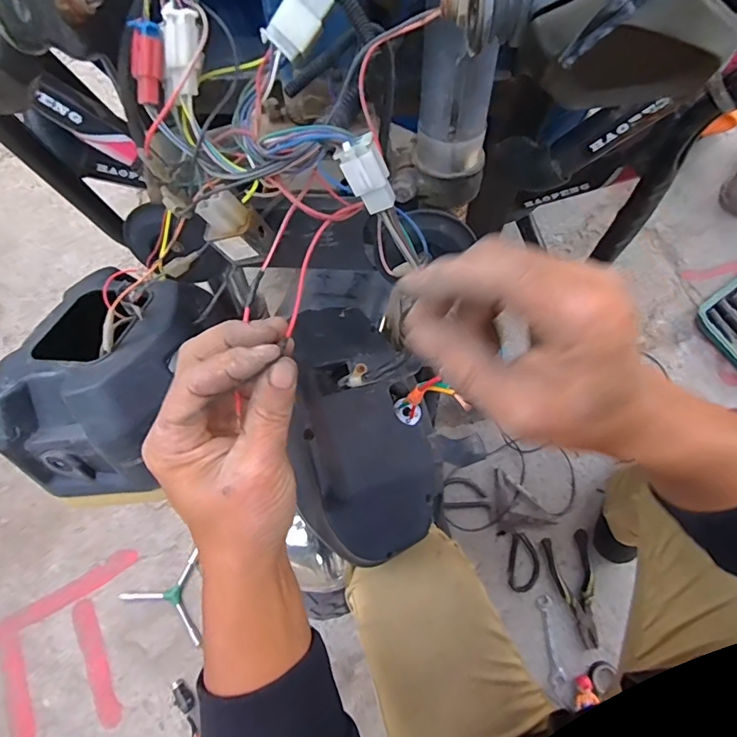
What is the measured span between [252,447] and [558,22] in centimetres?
23.2

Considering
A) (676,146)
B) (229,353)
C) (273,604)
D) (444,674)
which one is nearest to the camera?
(229,353)

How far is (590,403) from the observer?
0.21 m

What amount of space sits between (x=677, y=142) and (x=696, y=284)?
2.260 feet

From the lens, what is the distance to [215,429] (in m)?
0.27

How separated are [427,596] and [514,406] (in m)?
0.25

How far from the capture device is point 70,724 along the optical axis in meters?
0.81

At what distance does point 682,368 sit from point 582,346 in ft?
3.11

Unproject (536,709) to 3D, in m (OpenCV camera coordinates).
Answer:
(0.157, 0.321, 0.451)

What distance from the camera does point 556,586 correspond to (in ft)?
2.80

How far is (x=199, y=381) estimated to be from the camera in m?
0.24

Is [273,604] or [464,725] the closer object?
[273,604]

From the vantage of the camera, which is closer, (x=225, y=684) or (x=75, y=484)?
(x=225, y=684)

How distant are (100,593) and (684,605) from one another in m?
0.90

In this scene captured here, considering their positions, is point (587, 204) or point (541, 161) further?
point (587, 204)

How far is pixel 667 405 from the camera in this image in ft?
0.79

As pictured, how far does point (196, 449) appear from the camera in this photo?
0.810 ft

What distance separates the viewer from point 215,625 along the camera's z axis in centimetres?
26.8

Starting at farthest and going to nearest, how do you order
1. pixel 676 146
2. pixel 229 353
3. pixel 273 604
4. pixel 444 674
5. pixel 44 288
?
pixel 44 288, pixel 676 146, pixel 444 674, pixel 273 604, pixel 229 353

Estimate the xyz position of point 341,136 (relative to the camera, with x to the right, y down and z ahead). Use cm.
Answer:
(-1.3, -10.9, 22.5)

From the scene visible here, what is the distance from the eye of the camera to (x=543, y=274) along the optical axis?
19.4 centimetres

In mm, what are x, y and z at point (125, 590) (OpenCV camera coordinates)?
(-447, 408, 882)

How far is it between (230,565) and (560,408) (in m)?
0.19
